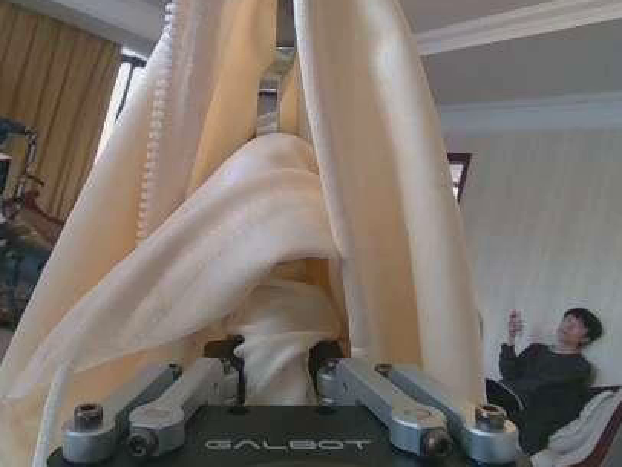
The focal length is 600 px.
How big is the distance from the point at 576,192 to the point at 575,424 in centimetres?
163.2

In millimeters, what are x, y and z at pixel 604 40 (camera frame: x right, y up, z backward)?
(1513, 1007, -3269)

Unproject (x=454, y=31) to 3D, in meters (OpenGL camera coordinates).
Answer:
(0.884, 1.266, -3.826)

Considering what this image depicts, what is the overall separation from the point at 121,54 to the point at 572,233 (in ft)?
11.929

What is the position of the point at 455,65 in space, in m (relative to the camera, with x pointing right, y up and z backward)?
(0.958, 1.133, -4.118)

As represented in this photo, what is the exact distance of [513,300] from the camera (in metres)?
4.281

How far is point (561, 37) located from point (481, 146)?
154.4cm

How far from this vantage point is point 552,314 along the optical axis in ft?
13.268

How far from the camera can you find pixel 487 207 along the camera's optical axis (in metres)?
4.639

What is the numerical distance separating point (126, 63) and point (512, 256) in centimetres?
336.4

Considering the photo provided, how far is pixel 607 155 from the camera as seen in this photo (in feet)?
13.062

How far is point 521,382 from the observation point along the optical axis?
12.176 feet

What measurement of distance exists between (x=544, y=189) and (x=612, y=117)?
60.5 cm

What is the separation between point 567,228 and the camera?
4088mm

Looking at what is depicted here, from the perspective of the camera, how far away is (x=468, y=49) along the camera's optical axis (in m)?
3.793

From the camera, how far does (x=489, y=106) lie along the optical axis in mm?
4836

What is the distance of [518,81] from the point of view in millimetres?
4154
